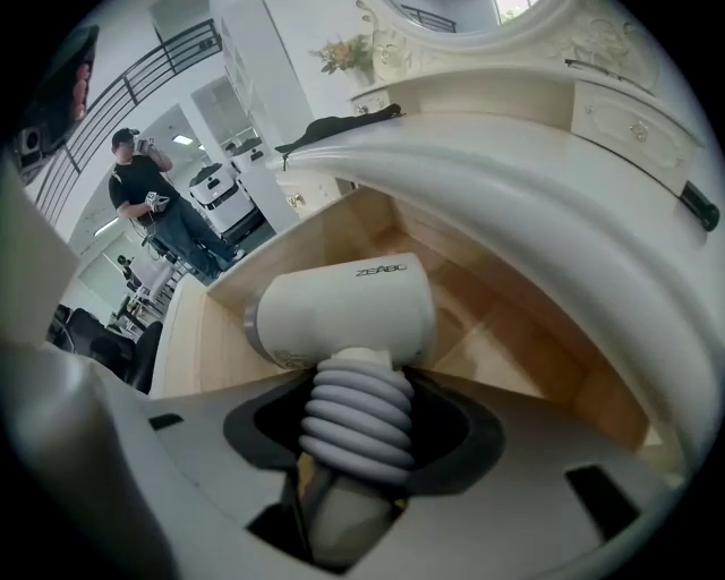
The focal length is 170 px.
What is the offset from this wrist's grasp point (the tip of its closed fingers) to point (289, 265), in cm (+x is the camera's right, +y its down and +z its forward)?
(-7.6, -7.8, 7.9)

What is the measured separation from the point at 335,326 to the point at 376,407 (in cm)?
4.1

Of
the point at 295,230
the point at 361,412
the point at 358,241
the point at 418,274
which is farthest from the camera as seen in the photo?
the point at 358,241

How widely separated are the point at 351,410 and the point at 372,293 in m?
0.05

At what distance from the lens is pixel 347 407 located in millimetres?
63

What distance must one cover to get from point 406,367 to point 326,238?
16.0 cm

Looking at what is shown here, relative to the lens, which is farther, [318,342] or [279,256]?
[279,256]

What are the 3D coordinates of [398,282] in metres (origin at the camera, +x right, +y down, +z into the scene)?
(0.017, -0.002, 0.081)

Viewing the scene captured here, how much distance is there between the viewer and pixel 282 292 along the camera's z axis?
0.09m

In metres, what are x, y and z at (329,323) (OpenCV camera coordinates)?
(-0.016, 0.018, 0.082)

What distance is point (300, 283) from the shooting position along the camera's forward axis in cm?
9.1

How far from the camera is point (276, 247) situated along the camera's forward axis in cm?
17.0

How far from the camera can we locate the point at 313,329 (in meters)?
0.08

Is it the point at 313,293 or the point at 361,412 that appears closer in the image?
the point at 361,412

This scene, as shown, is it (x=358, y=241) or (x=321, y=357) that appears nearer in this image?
(x=321, y=357)

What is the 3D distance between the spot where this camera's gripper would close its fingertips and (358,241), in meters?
0.15

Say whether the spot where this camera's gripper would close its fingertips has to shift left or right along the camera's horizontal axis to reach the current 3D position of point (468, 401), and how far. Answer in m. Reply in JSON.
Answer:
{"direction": "right", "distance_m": 0.046}

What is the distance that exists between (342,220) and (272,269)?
0.320 ft

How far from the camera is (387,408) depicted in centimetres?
6.3

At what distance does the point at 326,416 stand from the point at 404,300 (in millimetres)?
62

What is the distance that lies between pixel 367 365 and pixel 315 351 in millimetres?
31

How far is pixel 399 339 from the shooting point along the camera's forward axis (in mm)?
80

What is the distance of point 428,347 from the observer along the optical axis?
0.270 feet

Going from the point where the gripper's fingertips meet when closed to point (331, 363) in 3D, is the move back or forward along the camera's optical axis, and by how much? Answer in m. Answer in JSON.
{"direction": "back", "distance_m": 0.031}

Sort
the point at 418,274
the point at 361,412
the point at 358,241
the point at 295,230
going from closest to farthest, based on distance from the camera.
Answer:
the point at 361,412 < the point at 418,274 < the point at 295,230 < the point at 358,241

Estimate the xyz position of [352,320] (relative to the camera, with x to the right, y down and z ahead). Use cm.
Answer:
(-0.5, 1.6, 8.1)

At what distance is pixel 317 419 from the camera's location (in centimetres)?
6.1
